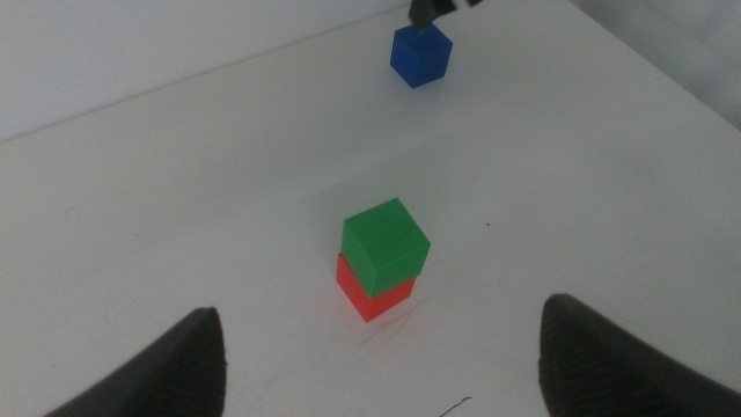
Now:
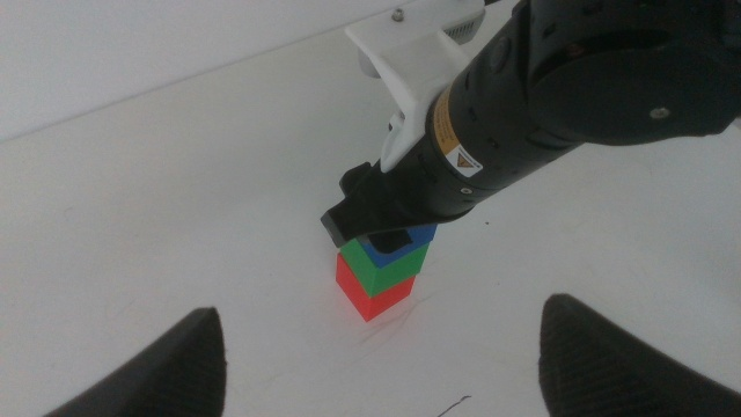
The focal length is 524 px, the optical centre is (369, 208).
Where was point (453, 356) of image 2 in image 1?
[453, 357]
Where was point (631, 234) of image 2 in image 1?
[631, 235]
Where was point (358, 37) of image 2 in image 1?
moved
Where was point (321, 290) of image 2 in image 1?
[321, 290]
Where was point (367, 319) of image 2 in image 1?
[367, 320]
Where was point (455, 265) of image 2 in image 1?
[455, 266]
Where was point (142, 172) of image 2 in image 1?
[143, 172]
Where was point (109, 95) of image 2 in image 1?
[109, 95]
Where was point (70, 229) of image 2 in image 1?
[70, 230]
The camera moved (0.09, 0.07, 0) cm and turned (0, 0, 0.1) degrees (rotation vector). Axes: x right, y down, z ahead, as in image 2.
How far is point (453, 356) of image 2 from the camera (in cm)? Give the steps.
Match in image 1: (453, 357)
Lens distortion: small
Without the rotation = (453, 357) rotated by (0, 0, -0.1) degrees = (453, 357)
Disparity in y = 357 − 356 = 1 px, too small to triangulate
Depth ≈ 46.5 cm
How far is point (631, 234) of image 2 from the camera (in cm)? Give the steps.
Match in image 1: (631, 235)
Lens distortion: small
Without the rotation = (631, 235) rotated by (0, 0, -0.1) degrees = (631, 235)
Disparity in y = 235 − 234 = 1 px, too small to triangulate
Depth ≈ 55.1 cm
